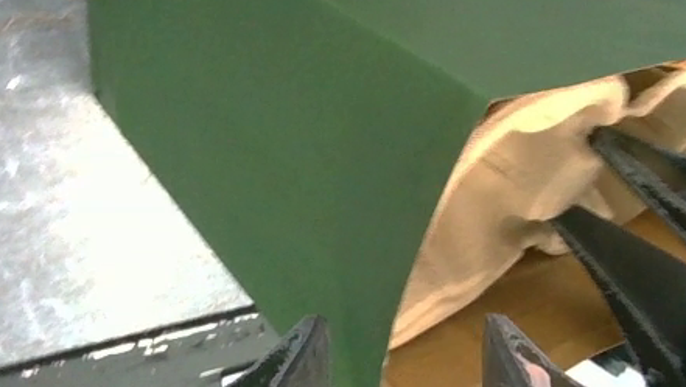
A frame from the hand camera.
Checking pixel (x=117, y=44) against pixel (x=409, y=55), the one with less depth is pixel (x=409, y=55).
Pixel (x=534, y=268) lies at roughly 11.6 inches from the camera.
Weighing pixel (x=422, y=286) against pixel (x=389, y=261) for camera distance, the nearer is pixel (x=389, y=261).
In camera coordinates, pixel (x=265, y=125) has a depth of 8.4 inches.
